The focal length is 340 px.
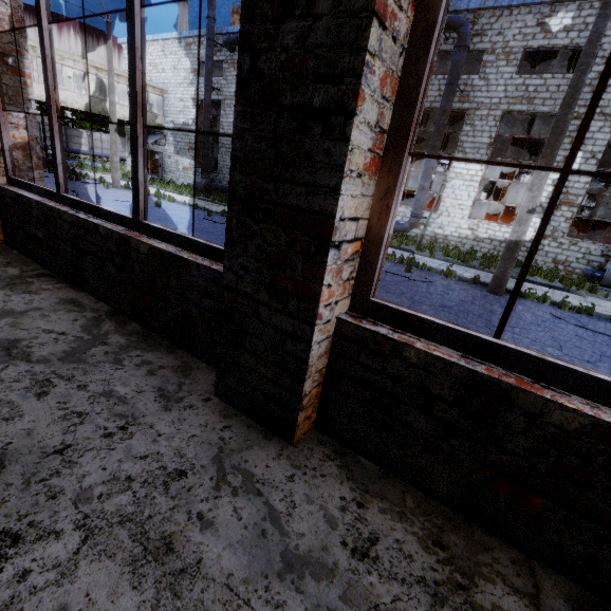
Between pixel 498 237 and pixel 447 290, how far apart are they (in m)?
10.1

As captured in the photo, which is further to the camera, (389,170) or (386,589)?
(389,170)

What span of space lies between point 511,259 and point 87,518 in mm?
11759

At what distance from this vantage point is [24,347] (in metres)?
2.19

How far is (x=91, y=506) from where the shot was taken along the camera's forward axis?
4.21 feet

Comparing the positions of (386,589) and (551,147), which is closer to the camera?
(386,589)

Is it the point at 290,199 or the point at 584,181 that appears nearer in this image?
the point at 290,199

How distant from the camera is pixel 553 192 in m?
16.5

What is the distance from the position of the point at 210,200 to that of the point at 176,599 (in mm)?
23576

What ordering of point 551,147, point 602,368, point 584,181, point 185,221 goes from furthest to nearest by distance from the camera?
point 584,181 → point 185,221 → point 551,147 → point 602,368

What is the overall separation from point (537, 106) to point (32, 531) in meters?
21.5

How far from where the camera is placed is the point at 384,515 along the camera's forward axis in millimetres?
1464

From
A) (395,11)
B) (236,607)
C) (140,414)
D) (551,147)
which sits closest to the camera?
(236,607)

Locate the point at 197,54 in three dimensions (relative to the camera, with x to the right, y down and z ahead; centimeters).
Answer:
(-844, -1942, 2669)

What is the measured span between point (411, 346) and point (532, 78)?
812 inches

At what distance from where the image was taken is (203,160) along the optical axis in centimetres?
2695

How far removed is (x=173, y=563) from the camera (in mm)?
1147

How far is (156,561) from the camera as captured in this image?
1.14 metres

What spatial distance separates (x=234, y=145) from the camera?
1.55 meters

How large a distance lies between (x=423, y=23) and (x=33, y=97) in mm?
4572

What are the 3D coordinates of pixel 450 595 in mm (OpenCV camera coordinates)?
(525, 1052, 1203)

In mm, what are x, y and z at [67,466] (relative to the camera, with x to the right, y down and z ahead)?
(-1034, 700, 1428)

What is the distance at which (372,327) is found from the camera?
161 cm
